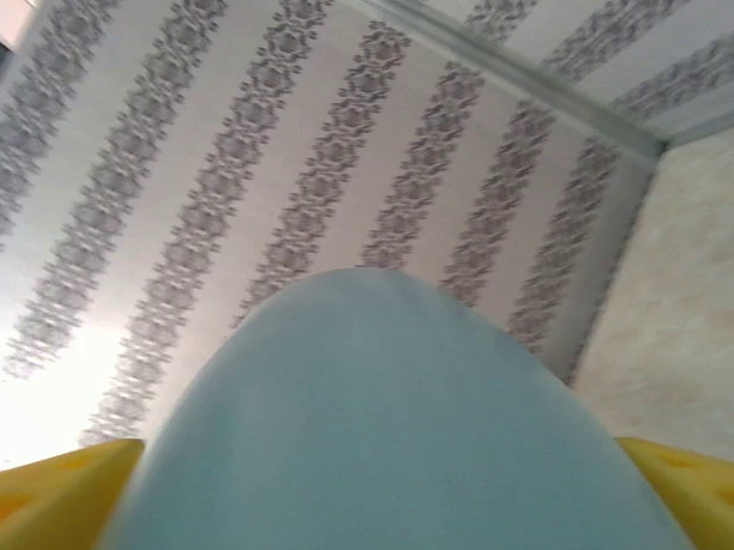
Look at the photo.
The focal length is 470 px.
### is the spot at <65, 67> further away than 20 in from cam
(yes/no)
Yes

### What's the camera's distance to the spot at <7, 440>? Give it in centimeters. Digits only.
66.3

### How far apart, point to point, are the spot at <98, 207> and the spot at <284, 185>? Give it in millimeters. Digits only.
268

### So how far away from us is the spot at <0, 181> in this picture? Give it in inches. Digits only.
26.0

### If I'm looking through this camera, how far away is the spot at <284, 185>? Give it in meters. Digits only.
0.720

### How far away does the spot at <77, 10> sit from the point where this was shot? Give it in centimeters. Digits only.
67.5

